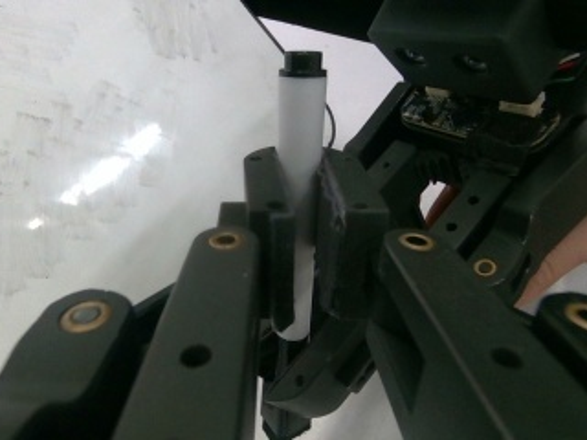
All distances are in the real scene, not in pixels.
Going straight from the spot at [334, 272] to the spot at [92, 48] covers 19.6 cm.
The vector from the spot at [57, 420] to the spot at [512, 352] has a length of 6.1 cm.
The camera depth at the spot at [92, 48] is 20.8 cm.
The spot at [96, 224] lies at a distance from the spot at [219, 28] of about 15.8 cm.
In this image, the depth of the spot at [96, 224] is roughly 18.7 cm.
Checking the spot at [334, 272] against the spot at [57, 420], the farther from the camera turns out to be the spot at [334, 272].
